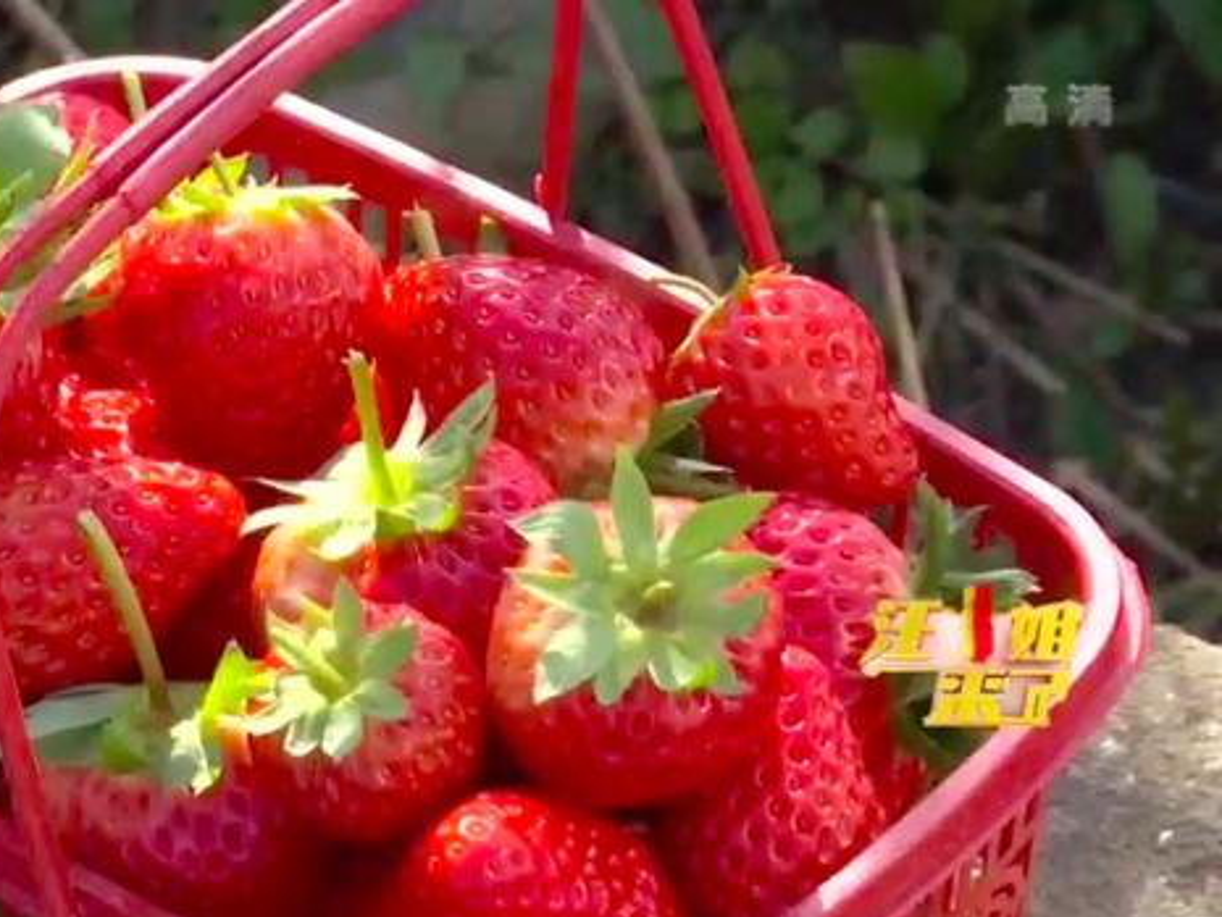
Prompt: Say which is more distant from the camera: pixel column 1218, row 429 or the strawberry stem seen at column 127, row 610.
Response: Pixel column 1218, row 429

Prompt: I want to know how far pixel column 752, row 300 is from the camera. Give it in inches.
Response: 23.4 in

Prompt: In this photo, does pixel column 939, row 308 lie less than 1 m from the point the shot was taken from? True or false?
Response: True

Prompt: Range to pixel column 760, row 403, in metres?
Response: 0.590 m

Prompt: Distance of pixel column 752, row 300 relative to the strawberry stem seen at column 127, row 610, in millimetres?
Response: 94 mm

